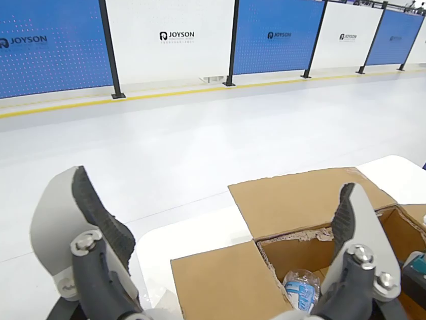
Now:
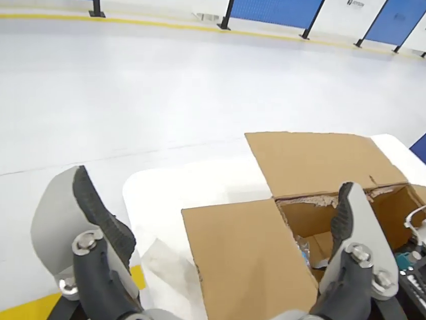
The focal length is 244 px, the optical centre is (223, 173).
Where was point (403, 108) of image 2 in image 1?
[421, 122]
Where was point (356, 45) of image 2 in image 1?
[359, 72]
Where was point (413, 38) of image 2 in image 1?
[415, 53]
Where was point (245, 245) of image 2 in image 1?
[227, 286]
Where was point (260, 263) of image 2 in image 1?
[241, 302]
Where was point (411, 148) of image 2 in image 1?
[424, 165]
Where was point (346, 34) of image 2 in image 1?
[346, 65]
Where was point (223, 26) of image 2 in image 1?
[228, 83]
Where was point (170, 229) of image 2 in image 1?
hidden
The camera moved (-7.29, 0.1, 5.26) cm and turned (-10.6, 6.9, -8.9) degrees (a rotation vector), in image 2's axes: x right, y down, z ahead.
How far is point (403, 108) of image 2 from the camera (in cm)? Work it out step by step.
Match in image 1: (421, 122)
Lens distortion: too large to triangulate
Depth ~ 288.6 cm
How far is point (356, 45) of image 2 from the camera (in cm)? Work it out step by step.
Match in image 1: (359, 72)
Lens distortion: small
With the camera's turn undone = (359, 72) rotated by (10.6, -6.9, 8.9) degrees = (350, 45)
Shift in x = 350 - 356 = -6 px, too small to triangulate
Depth ~ 402.6 cm
